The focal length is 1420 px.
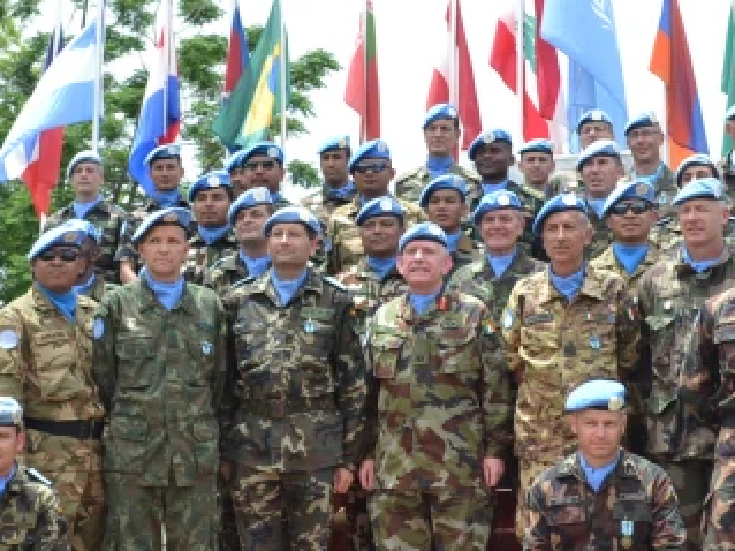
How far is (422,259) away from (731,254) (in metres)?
1.55

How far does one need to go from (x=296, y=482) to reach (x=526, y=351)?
1.28m

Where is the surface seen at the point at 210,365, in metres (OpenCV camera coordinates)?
(-0.76, 0.44, 6.99)

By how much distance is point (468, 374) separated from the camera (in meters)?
6.92

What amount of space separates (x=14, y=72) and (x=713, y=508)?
22.3 metres

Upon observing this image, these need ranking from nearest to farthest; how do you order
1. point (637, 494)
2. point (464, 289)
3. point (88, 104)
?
point (637, 494)
point (464, 289)
point (88, 104)

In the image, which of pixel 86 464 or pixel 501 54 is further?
pixel 501 54

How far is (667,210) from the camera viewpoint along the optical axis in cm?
889

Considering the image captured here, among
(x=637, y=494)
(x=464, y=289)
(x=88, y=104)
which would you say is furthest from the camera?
(x=88, y=104)

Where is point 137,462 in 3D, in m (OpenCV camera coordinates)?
(-1.08, 0.87, 6.71)

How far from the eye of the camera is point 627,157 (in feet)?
40.7

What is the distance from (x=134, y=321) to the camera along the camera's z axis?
272 inches

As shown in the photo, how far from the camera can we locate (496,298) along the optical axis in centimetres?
767

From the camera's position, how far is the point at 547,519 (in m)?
6.20

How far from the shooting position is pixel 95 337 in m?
6.90

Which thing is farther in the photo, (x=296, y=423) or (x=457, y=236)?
(x=457, y=236)

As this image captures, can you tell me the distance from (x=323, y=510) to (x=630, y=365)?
5.39 ft

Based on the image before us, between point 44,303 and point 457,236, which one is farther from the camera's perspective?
point 457,236

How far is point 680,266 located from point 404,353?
143cm

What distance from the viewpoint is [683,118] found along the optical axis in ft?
42.1

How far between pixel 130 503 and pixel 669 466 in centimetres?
254

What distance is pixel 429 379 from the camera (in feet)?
22.6

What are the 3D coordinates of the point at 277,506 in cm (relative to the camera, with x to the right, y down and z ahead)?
(-43, 111, 689)
